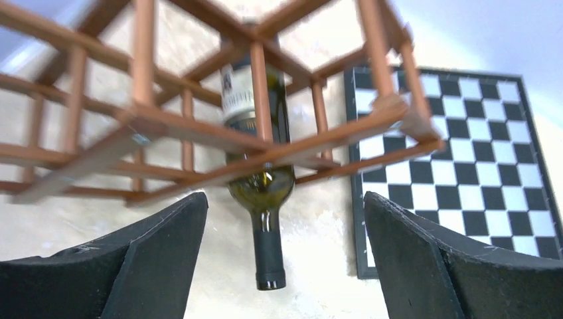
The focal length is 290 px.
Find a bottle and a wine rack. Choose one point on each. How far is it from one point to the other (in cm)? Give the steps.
Bottle: pixel (261, 191), depth ≈ 27.9 cm
Wine rack: pixel (147, 123), depth ≈ 15.6 cm
Gap in the image plane ≈ 7.0 cm
Depth gap = 27.9 - 15.6 = 12.3 cm
Distance = √(gap in the image plane² + depth gap²) = √(7.0² + 12.3²) = 14.2 cm
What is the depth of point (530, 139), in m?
0.450
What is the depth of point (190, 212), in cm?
12.2
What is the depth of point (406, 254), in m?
0.097
